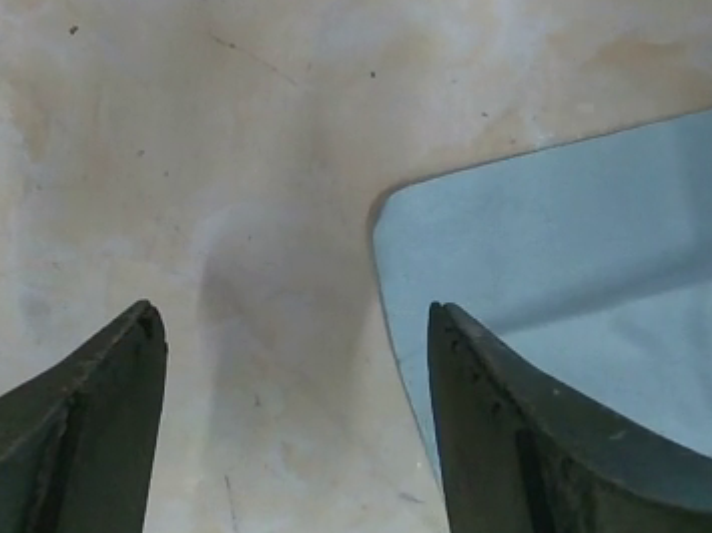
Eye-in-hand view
Prompt: the camera and point <271, 283> more than 80 mm apart? True or false?
Response: True

Prompt: Looking at this photo, what's the depth of point <656, 423> (millimeters)? Answer in a sentence.
Response: The depth of point <656, 423> is 191 mm.

Prompt: What's the camera depth reading for point <165, 259> (millimeters)? Answer in a sentence.
Response: Looking through the camera, point <165, 259> is about 168 mm away.

Prompt: dist point <319, 233> to point <271, 283> (millimeters)? Answer in a sentence.
Response: In the real scene, point <319, 233> and point <271, 283> are separated by 15 mm, point to point.

Prompt: camera to point <319, 233> distance pls
In millimeters, please. Answer in a sentence.
Response: Point <319, 233> appears at a camera distance of 171 mm.

Prompt: Camera distance of point <438, 95> (millimeters)? Answer in a sentence.
Response: The depth of point <438, 95> is 168 mm.

Prompt: Distance of point <231, 183> relative to point <165, 259> (millimeters)? Answer in a sentence.
Response: distance from point <165, 259> to point <231, 183> is roughly 22 mm

Prompt: Let me check the distance from point <656, 423> to point <153, 517>. In millimeters, please. Answer in a sentence.
Response: The Euclidean distance from point <656, 423> to point <153, 517> measures 119 mm.

